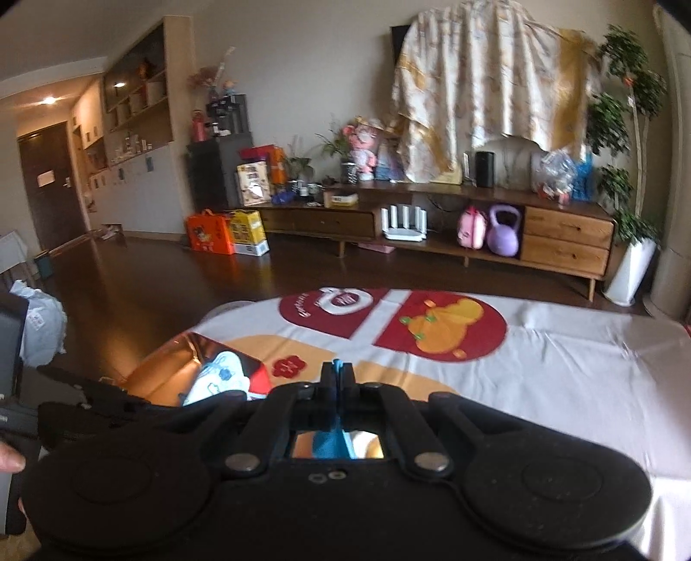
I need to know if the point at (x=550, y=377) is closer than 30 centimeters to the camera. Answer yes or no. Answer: No.
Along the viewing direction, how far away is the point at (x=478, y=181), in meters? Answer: 1.664 meters.
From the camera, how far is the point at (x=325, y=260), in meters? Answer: 2.096 meters.
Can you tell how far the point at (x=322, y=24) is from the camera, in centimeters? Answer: 164.4 centimeters.
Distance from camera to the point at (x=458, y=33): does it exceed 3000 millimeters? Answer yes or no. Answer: No.
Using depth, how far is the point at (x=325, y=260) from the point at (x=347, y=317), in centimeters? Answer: 151.7 centimeters.
